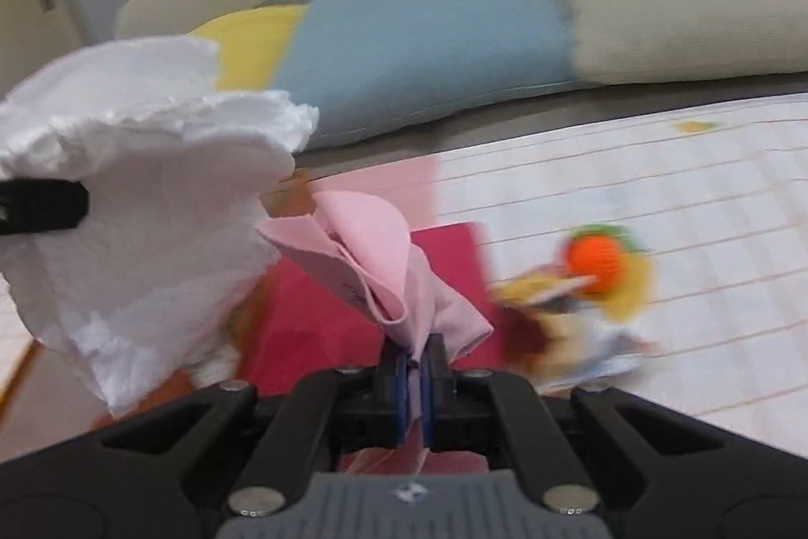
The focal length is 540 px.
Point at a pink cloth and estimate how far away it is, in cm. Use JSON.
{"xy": [358, 245], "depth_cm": 12.8}
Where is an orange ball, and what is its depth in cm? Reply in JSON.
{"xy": [592, 255], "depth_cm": 35.9}
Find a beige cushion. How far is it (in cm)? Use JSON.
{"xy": [667, 3], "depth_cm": 52.7}
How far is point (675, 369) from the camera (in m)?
0.303
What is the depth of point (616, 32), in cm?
53.6
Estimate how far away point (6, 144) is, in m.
0.126
